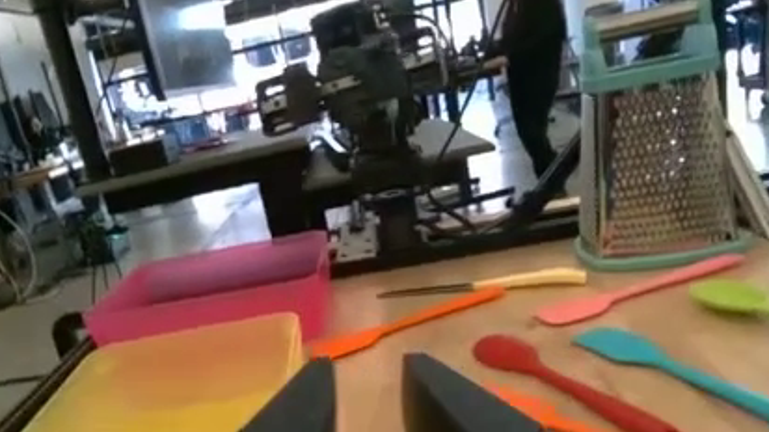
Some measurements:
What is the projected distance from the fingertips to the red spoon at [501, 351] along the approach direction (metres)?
The red spoon at [501, 351] is 0.349 metres ahead.
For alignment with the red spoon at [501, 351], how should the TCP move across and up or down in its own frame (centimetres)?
Move the gripper 14.9 centimetres to the right and 17.6 centimetres down.
